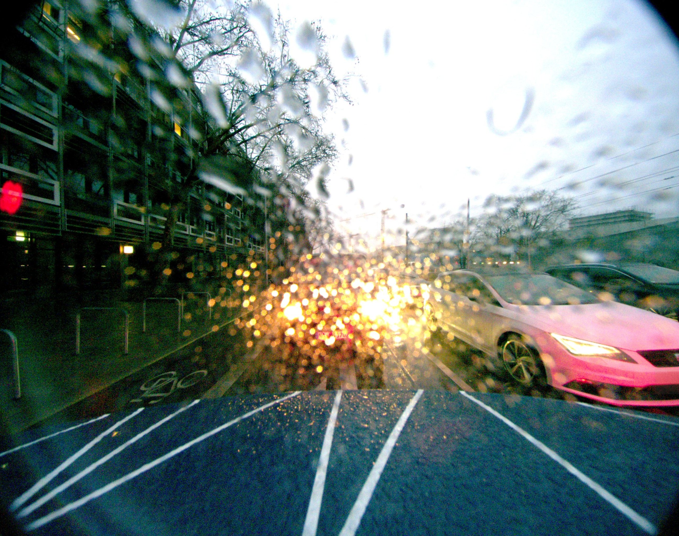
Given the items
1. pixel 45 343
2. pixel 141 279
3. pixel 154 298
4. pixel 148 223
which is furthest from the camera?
pixel 141 279

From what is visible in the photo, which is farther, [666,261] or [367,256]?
[367,256]

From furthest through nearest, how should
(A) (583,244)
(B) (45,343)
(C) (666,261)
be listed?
(A) (583,244), (C) (666,261), (B) (45,343)

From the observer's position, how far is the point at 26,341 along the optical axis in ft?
18.2

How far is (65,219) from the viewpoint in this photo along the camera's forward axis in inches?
444

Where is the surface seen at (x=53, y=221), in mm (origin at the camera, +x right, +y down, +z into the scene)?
(-14010, -2414, 11624)

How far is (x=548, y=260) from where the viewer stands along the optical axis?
39783mm

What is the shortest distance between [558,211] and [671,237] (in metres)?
29.8

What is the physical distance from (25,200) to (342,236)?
55.7 m

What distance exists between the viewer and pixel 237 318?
842 centimetres

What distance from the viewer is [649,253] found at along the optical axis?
103ft

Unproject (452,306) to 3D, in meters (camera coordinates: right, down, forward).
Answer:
(2.13, 0.69, 4.56)

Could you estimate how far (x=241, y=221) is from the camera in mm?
33446

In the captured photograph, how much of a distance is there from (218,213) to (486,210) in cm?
5756

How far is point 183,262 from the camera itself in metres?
23.2

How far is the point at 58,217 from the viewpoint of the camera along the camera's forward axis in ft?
36.1

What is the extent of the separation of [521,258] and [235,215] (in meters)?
71.8

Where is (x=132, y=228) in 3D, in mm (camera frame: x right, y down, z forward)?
(-13173, -2688, 15057)

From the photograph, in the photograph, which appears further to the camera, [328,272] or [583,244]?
[583,244]

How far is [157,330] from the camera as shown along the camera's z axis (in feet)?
21.6

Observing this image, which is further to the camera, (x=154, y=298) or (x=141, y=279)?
(x=141, y=279)

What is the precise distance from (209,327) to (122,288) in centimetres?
1405

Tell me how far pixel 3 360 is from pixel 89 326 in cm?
279
